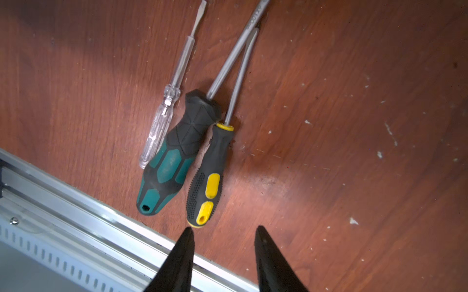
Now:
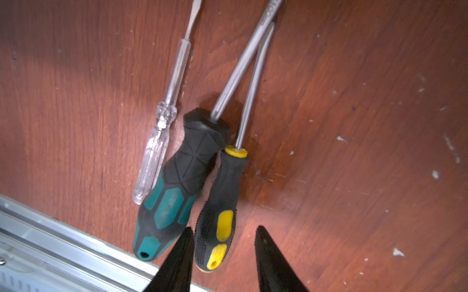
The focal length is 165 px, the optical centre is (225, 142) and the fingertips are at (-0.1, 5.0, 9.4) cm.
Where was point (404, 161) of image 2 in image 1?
[355, 143]
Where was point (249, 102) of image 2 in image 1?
[237, 88]
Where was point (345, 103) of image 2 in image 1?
[311, 93]
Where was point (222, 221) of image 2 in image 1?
[211, 182]
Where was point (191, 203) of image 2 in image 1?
[187, 166]
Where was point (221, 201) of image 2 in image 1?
[210, 165]
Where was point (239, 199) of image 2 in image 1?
[225, 168]
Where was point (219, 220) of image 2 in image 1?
[209, 180]
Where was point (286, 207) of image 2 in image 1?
[264, 178]
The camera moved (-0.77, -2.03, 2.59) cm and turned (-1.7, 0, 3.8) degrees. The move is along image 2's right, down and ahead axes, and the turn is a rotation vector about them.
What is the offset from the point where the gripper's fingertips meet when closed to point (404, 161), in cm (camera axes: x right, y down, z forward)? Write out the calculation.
Match in image 1: (355, 143)
Lens distortion: small
Without the rotation = (355, 143) rotated by (1.7, 0, -3.8) degrees = (355, 129)
Disparity in x = 355 - 404 = -49 px
Pixels from centre = 355 - 225 = 130 px
Depth = (focal length * move right - pixels from centre * move ahead) / disparity = (165 * (-0.77) - 130 * 2.59) / (-49) = (-127.05 - 336.7) / (-49) = -463.75 / (-49) = 9.5 cm
Right of the camera = (x - centre x) * depth / focal length = (404 - 225) * 9.5 / 165 = 10.3 cm
Down from the camera = (y - centre y) * depth / focal length = (161 - 142) * 9.5 / 165 = 1.1 cm
From the fingertips = (right, down, depth) - fingertips = (10.3, 1.1, 9.5) - (-0.1, 5.0, 9.4) = (10.4, -3.9, 0.1) cm
Would closing now pinch that exact spot? no
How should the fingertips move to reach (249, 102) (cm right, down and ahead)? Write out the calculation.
Match in image 1: (237, 88)
Lens distortion: small
Without the rotation = (237, 88) rotated by (1.7, 0, -3.8) degrees = (233, 82)
Disparity in y = 82 - 102 = -20 px
Pixels from centre = 82 - 142 = -60 px
Depth = (focal length * move down - pixels from centre * move ahead) / disparity = (165 * (-2.03) - (-60) * 2.59) / (-20) = (-334.95 - (-155.4)) / (-20) = -179.55 / (-20) = 9.0 cm
Right of the camera ≈ 1.3 cm
Down from the camera ≈ -2.0 cm
From the fingertips = (right, down, depth) - fingertips = (1.3, -2.0, 9.0) - (-0.1, 5.0, 9.4) = (1.4, -7.0, -0.4) cm
Would closing now pinch that exact spot? no
